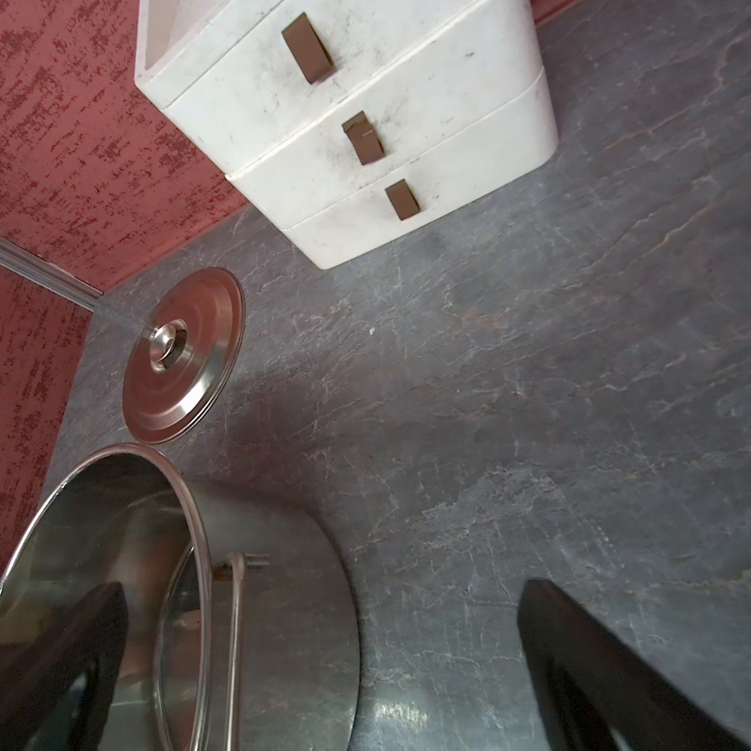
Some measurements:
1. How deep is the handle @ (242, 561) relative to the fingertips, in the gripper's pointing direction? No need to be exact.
10 centimetres.
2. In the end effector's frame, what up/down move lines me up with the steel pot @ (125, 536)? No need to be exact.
22 centimetres down.
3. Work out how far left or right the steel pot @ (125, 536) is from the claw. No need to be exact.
18 centimetres to the left.
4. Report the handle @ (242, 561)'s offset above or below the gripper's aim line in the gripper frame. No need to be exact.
11 centimetres down.
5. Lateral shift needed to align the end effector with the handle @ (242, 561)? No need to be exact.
4 centimetres to the left.
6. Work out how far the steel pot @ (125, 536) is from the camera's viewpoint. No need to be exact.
40 centimetres.
